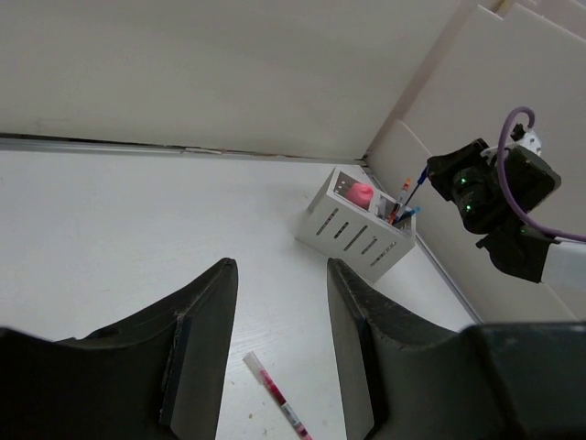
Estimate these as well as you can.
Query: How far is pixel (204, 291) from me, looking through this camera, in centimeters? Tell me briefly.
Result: Roughly 10.3 centimetres from the viewpoint.
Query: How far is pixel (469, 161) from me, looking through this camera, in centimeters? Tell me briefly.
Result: Roughly 53.3 centimetres from the viewpoint.
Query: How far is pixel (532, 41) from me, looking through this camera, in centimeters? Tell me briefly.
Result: Roughly 72.3 centimetres from the viewpoint.
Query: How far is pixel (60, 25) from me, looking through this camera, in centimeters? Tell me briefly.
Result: Roughly 49.9 centimetres from the viewpoint.
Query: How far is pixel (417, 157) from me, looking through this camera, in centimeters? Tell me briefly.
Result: Roughly 95.9 centimetres from the viewpoint.
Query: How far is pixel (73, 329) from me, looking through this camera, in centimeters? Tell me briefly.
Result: Roughly 42.3 centimetres from the viewpoint.
